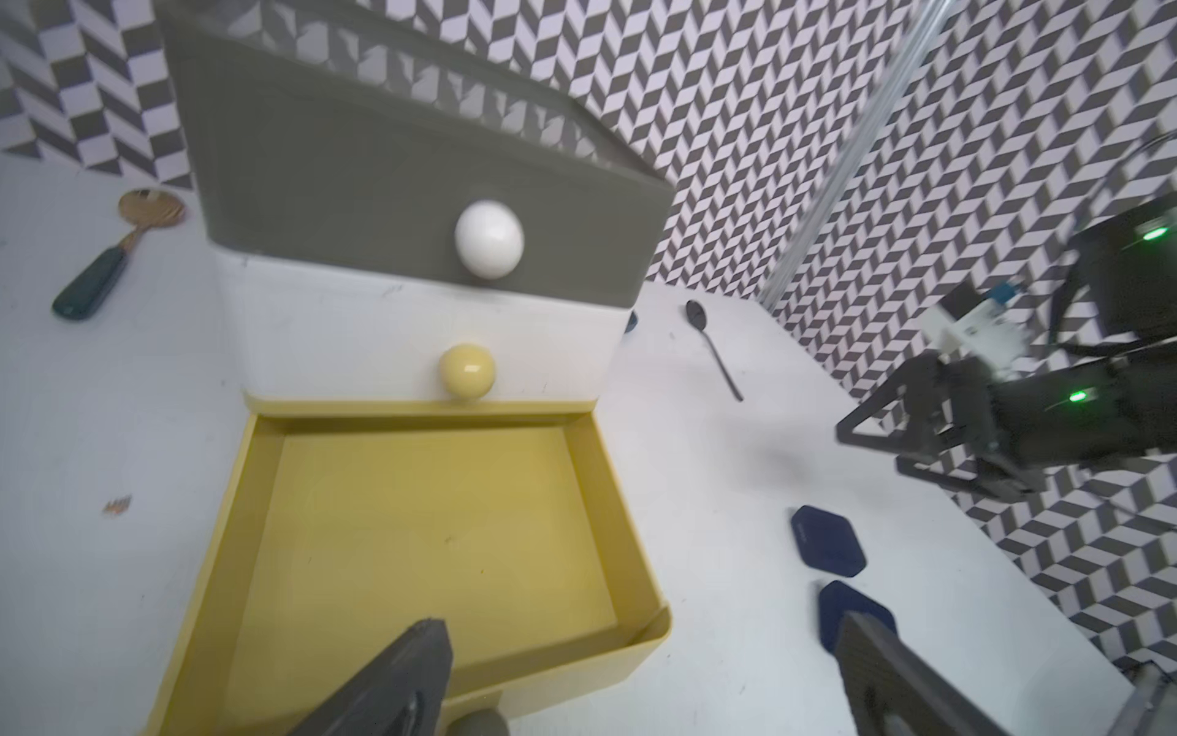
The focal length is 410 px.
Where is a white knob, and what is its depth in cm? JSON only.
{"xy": [488, 233], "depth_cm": 18.1}
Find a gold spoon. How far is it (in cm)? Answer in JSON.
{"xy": [149, 208], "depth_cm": 36.8}
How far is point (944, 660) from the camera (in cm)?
35.5
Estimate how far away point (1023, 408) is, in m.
0.263
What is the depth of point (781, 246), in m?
0.857
